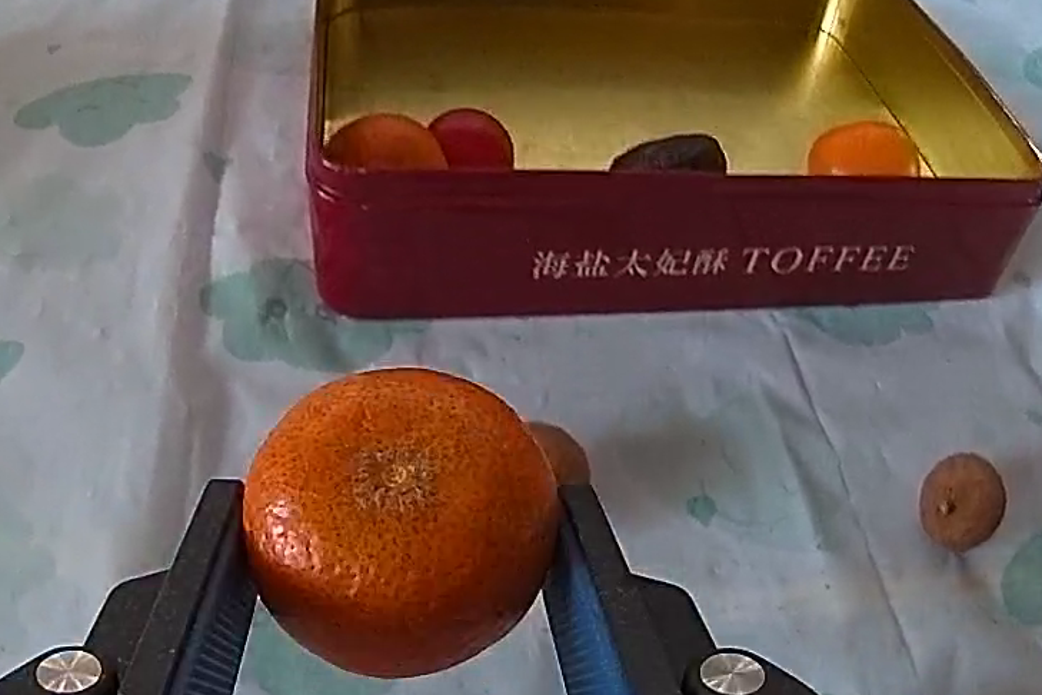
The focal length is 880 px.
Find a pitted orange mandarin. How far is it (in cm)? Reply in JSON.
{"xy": [400, 524], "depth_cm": 9.8}
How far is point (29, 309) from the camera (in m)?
0.247
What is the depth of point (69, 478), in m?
0.207
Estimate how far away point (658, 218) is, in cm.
22.4
